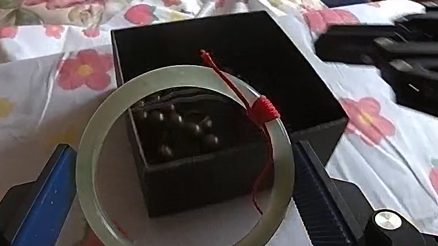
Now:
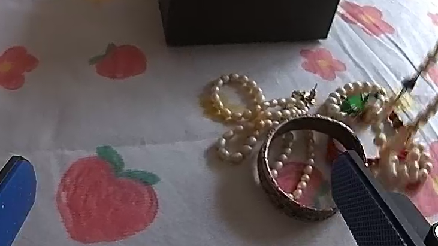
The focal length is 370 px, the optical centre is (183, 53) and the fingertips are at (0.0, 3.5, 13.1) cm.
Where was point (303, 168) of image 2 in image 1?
out of view
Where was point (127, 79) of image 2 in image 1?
out of view
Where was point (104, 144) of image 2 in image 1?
out of view
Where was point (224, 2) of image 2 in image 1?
[208, 178]
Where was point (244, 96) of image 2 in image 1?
out of view
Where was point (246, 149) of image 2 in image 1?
out of view
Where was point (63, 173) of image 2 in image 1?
out of view
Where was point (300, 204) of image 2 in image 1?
out of view
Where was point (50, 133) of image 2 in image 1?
out of view
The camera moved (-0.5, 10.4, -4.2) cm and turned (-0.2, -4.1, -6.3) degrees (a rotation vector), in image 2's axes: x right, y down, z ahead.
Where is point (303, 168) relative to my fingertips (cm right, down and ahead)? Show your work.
In image 1: out of view, so can't triangulate
Estimated depth ≈ 18.2 cm
Right of the camera ≈ 6.4 cm
Down from the camera ≈ 6.1 cm
From the fingertips = (right, down, depth) - fingertips = (6.4, 6.1, 18.2) - (0.0, 3.5, 13.1) = (6.4, 2.6, 5.1) cm
Between the fingers? no
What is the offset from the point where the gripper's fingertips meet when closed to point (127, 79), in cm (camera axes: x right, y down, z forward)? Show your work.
In image 1: out of view, so can't triangulate
Estimated depth ≈ 22.7 cm
Right of the camera = (x - centre x) · depth / focal length = (127 - 183) · 22.7 / 370 = -3.4 cm
Down from the camera = (y - centre y) · depth / focal length = (79 - 53) · 22.7 / 370 = 1.6 cm
From the fingertips = (right, down, depth) - fingertips = (-3.4, 1.6, 22.7) - (0.0, 3.5, 13.1) = (-3.4, -1.9, 9.6) cm
Between the fingers? no
